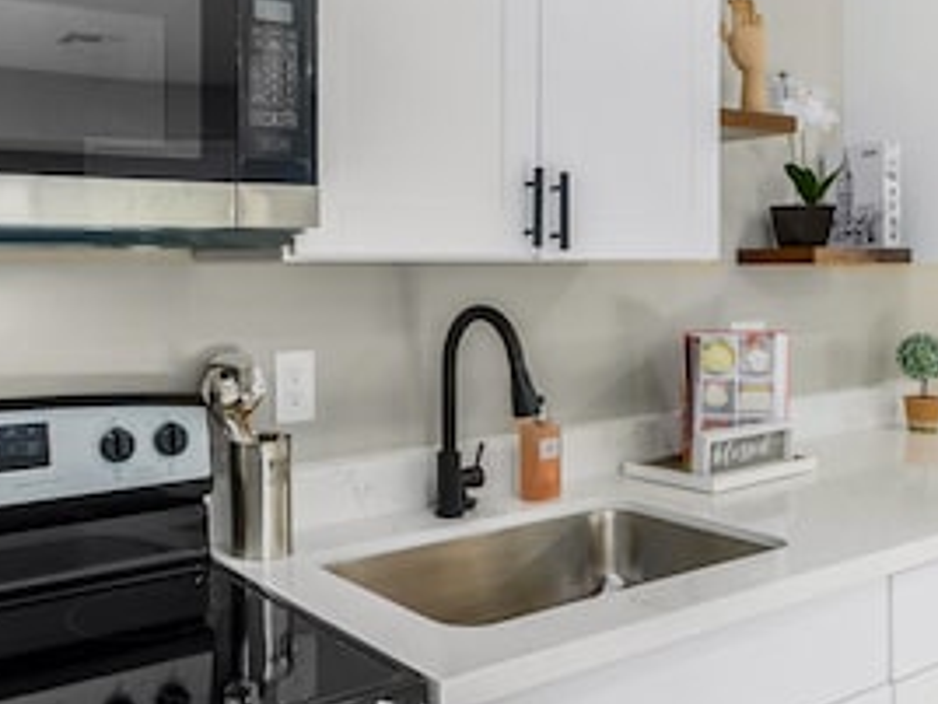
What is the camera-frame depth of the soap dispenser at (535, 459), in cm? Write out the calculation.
Edges: (539, 414), (540, 503)
True size across the line of sight ≈ 16.4 cm
Size in the image = sqrt((540 - 539)^2 + (503 - 414)^2) = 89 px
Focal length ≈ 1090 px
Distance = focal length * true size / size in the image = 1090 * 16.4 / 89 = 200.9 cm
